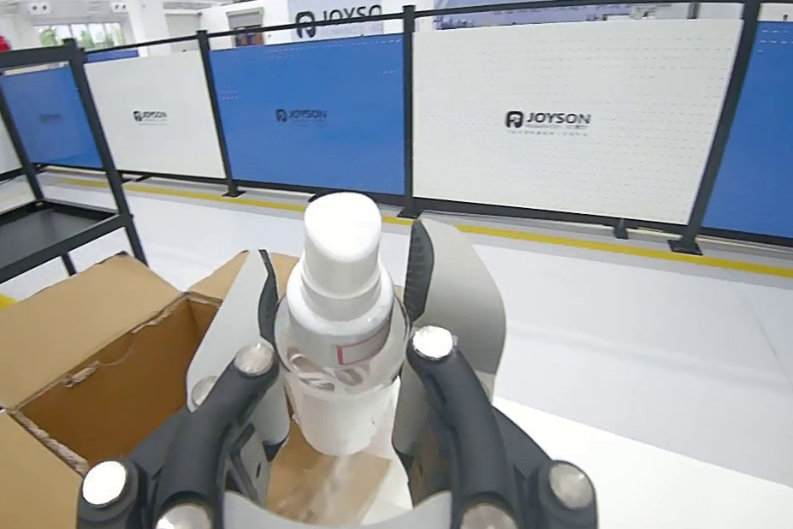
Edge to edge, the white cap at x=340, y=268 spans 1.6 cm.
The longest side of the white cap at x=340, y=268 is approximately 2.4 cm.
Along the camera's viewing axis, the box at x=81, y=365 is 42.9 cm out.
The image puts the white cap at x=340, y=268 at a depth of 8.5 cm.
